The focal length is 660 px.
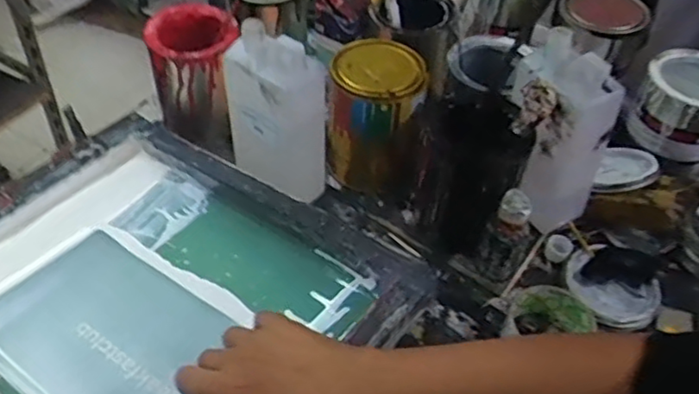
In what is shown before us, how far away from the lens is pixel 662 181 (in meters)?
0.777

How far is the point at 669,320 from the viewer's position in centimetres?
70.7

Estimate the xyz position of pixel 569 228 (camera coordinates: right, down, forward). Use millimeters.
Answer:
(258, 37, 766)

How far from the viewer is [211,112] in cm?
81.2

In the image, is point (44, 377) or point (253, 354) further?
point (44, 377)

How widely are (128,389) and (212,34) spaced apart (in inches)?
17.37

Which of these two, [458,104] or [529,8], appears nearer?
[458,104]

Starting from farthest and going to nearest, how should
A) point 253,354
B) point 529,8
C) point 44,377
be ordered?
point 529,8 → point 44,377 → point 253,354

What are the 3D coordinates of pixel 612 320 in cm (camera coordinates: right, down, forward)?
(27.9, 13.1, 69.5)

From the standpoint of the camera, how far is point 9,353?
61.6 centimetres

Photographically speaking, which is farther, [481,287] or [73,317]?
[481,287]

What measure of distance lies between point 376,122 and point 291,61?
4.74 inches

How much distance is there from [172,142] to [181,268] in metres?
0.189

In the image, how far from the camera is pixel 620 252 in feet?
2.493

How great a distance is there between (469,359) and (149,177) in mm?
471

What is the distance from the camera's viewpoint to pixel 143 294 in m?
0.665

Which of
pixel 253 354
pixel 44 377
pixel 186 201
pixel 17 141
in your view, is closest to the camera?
pixel 253 354

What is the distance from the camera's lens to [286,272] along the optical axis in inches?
26.33

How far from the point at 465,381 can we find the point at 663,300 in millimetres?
359

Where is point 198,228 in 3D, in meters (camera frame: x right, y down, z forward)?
(-0.167, 0.035, 0.724)

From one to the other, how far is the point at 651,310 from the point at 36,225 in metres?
0.680

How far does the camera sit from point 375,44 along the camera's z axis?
29.88 inches

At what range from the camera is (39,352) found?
615 millimetres
